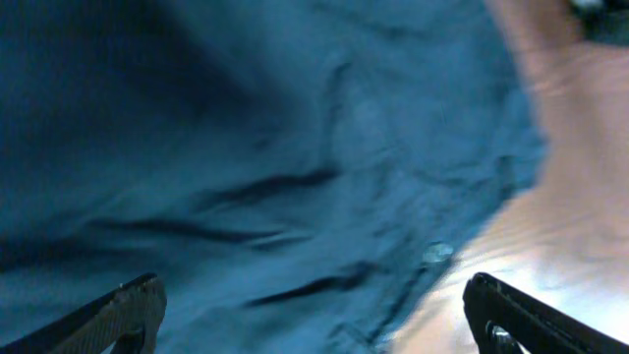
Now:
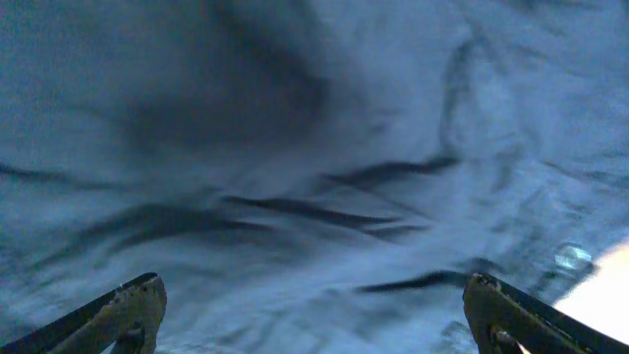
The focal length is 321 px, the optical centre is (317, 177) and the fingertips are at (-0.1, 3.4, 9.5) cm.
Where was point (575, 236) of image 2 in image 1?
[440, 235]
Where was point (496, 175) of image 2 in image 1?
[375, 185]
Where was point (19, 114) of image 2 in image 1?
out of view
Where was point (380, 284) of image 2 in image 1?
[270, 295]
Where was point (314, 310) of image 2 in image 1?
[201, 330]
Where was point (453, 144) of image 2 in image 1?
[334, 157]
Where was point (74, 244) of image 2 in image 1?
out of view
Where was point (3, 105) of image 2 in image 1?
out of view
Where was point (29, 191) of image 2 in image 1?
out of view
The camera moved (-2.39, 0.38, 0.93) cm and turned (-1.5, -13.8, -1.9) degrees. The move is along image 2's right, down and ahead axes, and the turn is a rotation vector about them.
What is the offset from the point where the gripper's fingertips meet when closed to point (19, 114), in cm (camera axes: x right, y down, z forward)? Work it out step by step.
Match in image 1: out of view, so can't triangulate
Estimated depth ≈ 15.9 cm
Right of the camera ≈ -15.0 cm
Down from the camera ≈ -3.2 cm
Offset = (right, down, depth) - fingertips = (-15.0, -3.2, 15.9) - (-0.1, 3.4, 9.5) = (-14.9, -6.6, 6.4) cm
Would the fingertips close on that exact spot? no
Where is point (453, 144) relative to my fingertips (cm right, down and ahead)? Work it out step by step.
Match in image 1: (334, 157)
Lens distortion: small
With the camera's turn undone = (334, 157) rotated by (1.5, 13.8, 1.9) degrees = (415, 149)
Disparity in x = 415 - 453 = -38 px
Pixels from centre = 415 - 317 = 98 px
Depth = (focal length · move right - pixels from centre · move ahead) / disparity = (321 · (-2.39) - 98 · 0.93) / (-38) = (-767.19 - 91.14) / (-38) = -858.33 / (-38) = 22.6 cm
Right of the camera = (x - centre x) · depth / focal length = (453 - 317) · 22.6 / 321 = 9.6 cm
Down from the camera = (y - centre y) · depth / focal length = (144 - 177) · 22.6 / 321 = -2.3 cm
Offset = (right, down, depth) - fingertips = (9.6, -2.3, 22.6) - (-0.1, 3.4, 9.5) = (9.7, -5.7, 13.1) cm
Would the fingertips close on that exact spot? no
